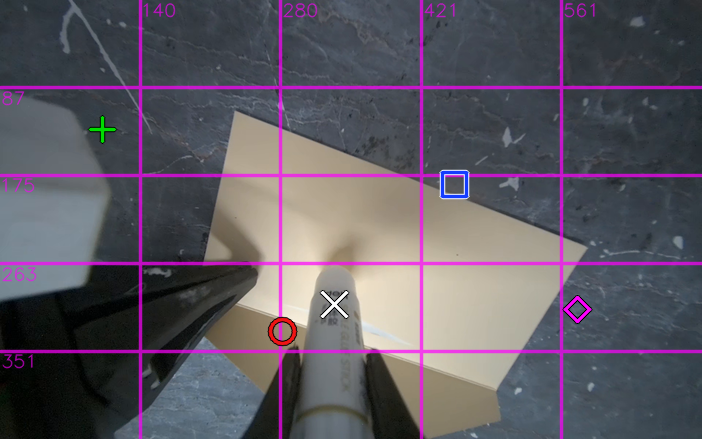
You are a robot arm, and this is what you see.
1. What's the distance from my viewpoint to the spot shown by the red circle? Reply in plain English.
Around 16cm.
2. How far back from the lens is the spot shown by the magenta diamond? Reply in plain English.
About 16cm.
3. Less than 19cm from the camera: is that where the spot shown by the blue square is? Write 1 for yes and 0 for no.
1
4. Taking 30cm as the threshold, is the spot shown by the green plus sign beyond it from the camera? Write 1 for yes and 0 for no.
0
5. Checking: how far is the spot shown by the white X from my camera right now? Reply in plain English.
Estimated at 11cm.
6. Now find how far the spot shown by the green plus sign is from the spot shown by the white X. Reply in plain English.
Around 16cm.
